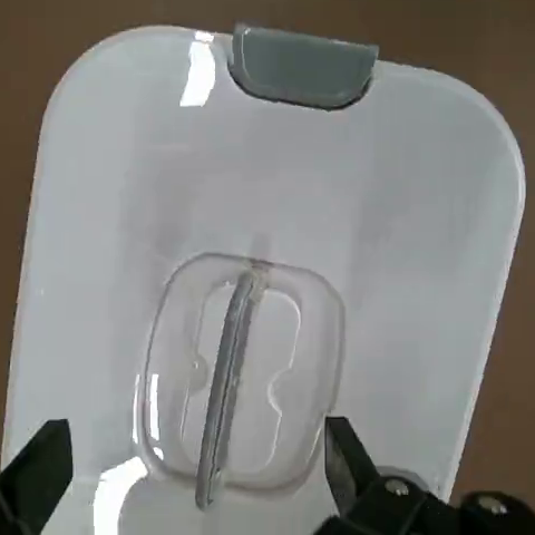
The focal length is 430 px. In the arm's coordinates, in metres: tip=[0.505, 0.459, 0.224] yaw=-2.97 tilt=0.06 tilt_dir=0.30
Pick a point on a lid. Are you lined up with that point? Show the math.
Lid: at (217, 214)
Going straight down, the gripper lands at: (216, 363)
Gap right in the image ≈ 0.002 m
Gap up in the image ≈ 0.074 m
Image right, in the arm's axes = (cos(yaw), sin(yaw)) = (cos(-2.97), sin(-2.97)) = (-0.985, -0.171)
Image up, in the arm's axes = (-sin(yaw), cos(yaw)) = (0.171, -0.985)
Move = gap right × image right + gap up × image up = 0.002 × (-0.985, -0.171) + 0.074 × (0.171, -0.985) = (0.011, -0.073) m
New position = tip + move = (0.505, 0.459) + (0.011, -0.073) = (0.516, 0.386) m
Distance to move = √(0.011² + (-0.073)²) = 0.074 m
Lined up (within 0.02 m)? 0.074 ≥ 0.02, so no
